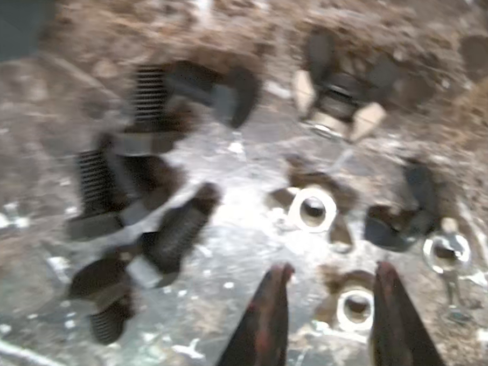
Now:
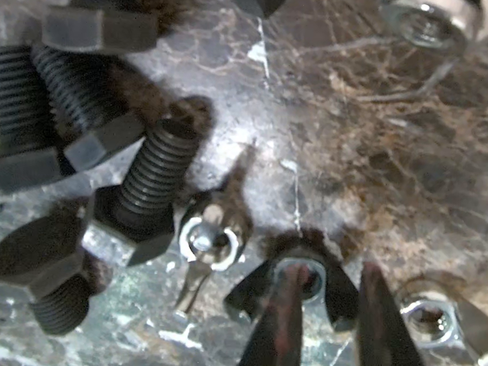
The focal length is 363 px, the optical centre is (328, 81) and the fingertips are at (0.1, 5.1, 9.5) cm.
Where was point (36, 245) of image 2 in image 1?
[99, 276]
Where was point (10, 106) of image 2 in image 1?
[89, 187]
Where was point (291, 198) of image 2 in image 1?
[260, 240]
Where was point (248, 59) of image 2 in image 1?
[230, 151]
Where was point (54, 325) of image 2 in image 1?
[105, 335]
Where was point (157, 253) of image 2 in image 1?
[173, 282]
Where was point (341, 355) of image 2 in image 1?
[303, 360]
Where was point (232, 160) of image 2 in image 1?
[222, 216]
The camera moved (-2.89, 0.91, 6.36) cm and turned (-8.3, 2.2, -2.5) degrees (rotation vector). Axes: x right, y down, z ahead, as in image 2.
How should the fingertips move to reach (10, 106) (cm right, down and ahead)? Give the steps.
Same point in image 1: (89, 187)
Lens distortion: small
With the camera's turn undone = (89, 187) rotated by (8.3, -2.2, 2.5) degrees = (73, 123)
Shift in x = 73 - 10 = 63 px
Pixels from centre = 73 - 328 = -255 px
Depth = (focal length · move right - pixels from centre · move ahead) / shift = (363 · (-2.89) - (-255) · 6.36) / 63 = (-1049.07 - (-1621.8)) / 63 = 572.73 / 63 = 9.1 cm
Right of the camera = (x - centre x) · depth / focal length = (10 - 328) · 9.1 / 363 = -8.0 cm
Down from the camera = (y - centre y) · depth / focal length = (106 - 81) · 9.1 / 363 = 0.6 cm
Offset = (right, down, depth) - fingertips = (-8.0, 0.6, 9.1) - (0.1, 5.1, 9.5) = (-8.1, -4.5, -0.4) cm
If I closed now, would that point be between the fingertips? no
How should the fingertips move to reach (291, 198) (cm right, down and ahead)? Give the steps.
Same point in image 1: (260, 240)
Lens distortion: small
With the camera's turn undone = (260, 240) rotated by (8.3, -2.2, 2.5) degrees = (244, 178)
Shift in x = 244 - 291 = -47 px
Pixels from centre = 244 - 328 = -84 px
Depth = (focal length · move right - pixels from centre · move ahead) / shift = (363 · (-2.89) - (-84) · 6.36) / (-47) = (-1049.07 - (-534.24)) / (-47) = -514.83 / (-47) = 11.0 cm
Right of the camera ≈ -1.1 cm
Down from the camera ≈ 3.3 cm
Offset = (right, down, depth) - fingertips = (-1.1, 3.3, 11.0) - (0.1, 5.1, 9.5) = (-1.2, -1.8, 1.5) cm
If I closed now, would that point be between the fingertips? no
